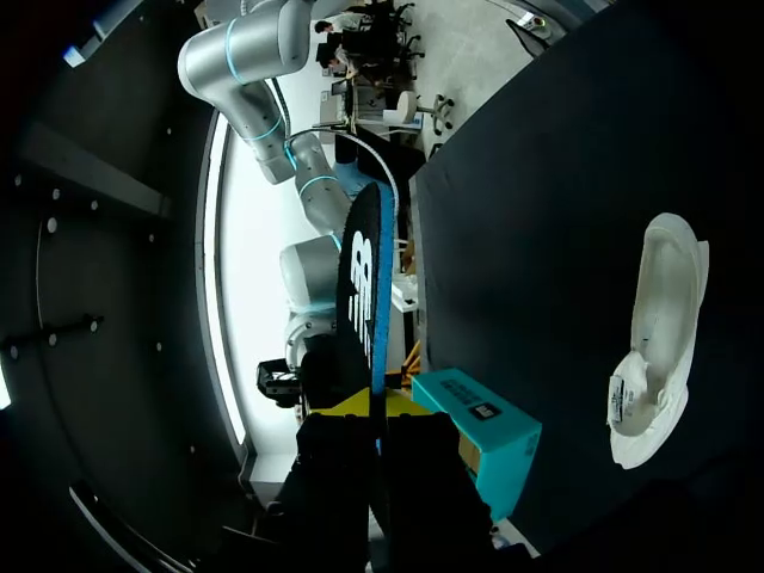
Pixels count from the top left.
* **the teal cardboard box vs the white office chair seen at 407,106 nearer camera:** the teal cardboard box
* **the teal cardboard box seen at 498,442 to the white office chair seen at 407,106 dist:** 225.9cm
